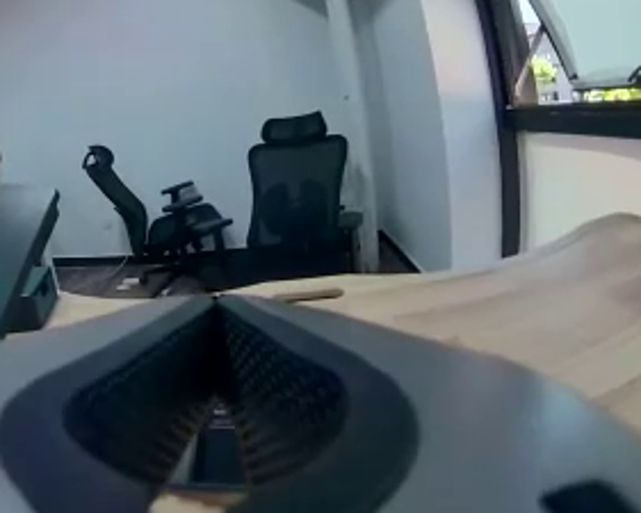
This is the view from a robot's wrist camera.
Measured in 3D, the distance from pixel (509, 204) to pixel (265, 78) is 5.2 feet.
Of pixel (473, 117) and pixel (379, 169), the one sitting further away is pixel (379, 169).
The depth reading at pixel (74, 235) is 7.3 feet.
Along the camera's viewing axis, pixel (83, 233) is 7.4 feet out.
